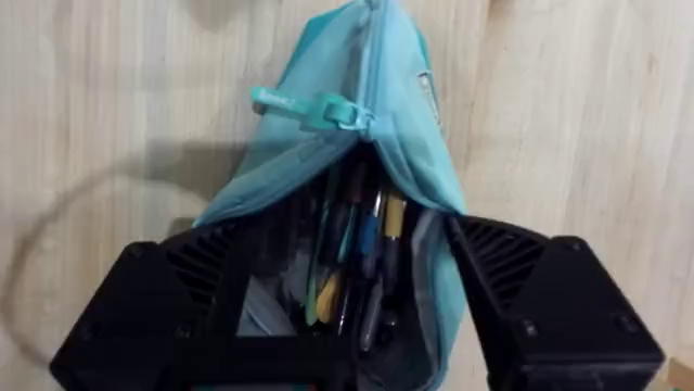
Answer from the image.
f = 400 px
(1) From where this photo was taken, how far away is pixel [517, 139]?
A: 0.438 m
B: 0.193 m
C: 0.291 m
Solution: C
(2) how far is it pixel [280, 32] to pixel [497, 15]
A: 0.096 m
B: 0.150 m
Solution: B
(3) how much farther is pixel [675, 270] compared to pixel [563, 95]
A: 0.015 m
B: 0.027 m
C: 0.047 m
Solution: C
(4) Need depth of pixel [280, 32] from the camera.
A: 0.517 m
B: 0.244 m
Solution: B
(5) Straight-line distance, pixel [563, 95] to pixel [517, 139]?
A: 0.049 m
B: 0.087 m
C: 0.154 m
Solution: A
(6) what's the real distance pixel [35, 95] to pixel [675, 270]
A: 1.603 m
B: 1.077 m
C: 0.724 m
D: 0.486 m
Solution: D
